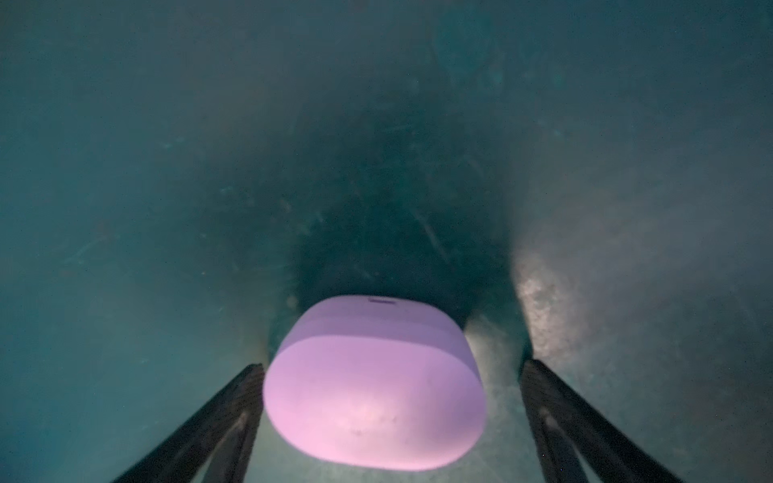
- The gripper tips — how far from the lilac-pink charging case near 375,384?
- 2.7 cm
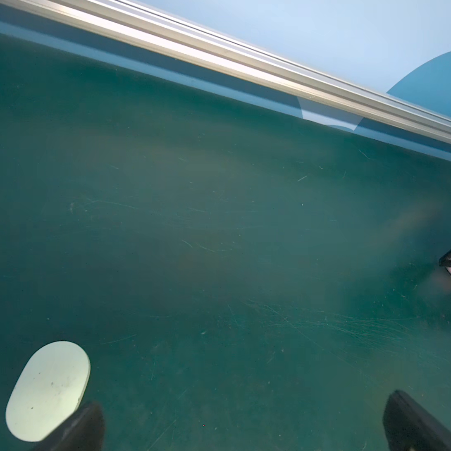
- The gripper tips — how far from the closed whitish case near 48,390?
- 16.3 cm
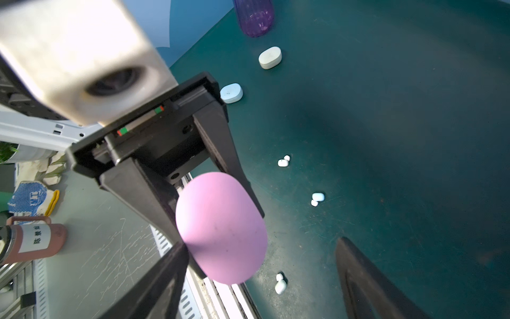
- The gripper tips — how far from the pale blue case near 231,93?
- 41.8 cm
